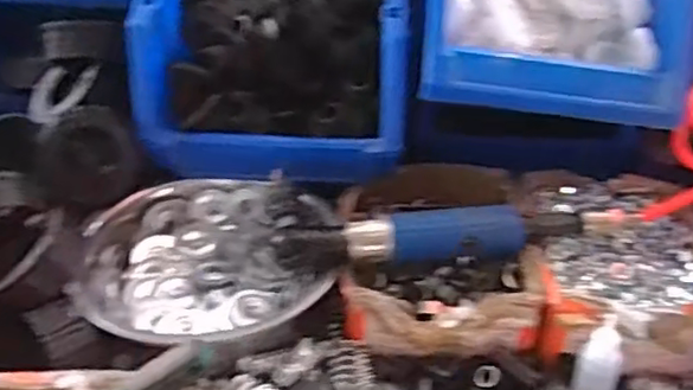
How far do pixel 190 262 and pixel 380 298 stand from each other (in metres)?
0.158

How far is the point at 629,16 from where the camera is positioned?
0.569 meters

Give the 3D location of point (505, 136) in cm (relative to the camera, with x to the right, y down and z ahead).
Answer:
(14.5, -5.2, 66.6)

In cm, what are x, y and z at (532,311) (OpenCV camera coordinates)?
(12.5, 7.8, 49.0)

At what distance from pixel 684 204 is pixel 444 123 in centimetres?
21.5

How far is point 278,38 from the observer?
60.1cm

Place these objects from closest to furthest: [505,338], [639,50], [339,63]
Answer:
[505,338], [639,50], [339,63]

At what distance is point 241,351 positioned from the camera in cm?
49.1

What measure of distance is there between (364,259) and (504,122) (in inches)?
8.94

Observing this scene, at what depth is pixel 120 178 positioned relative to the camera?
581 millimetres

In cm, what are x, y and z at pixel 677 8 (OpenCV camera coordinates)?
(25.3, -14.2, 55.4)

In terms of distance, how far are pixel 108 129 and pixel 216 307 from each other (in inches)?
6.08

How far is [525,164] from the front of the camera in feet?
2.171

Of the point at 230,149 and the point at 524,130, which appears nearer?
the point at 230,149

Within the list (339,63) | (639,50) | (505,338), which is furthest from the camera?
(339,63)

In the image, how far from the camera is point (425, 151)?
0.675 m

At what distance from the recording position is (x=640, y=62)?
563 millimetres

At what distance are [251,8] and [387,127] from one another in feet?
0.489

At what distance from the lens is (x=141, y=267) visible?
0.561 metres

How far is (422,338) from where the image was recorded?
495 mm

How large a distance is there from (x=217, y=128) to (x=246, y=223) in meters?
0.076

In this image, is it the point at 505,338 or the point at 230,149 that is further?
the point at 230,149

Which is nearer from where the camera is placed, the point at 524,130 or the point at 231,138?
the point at 231,138
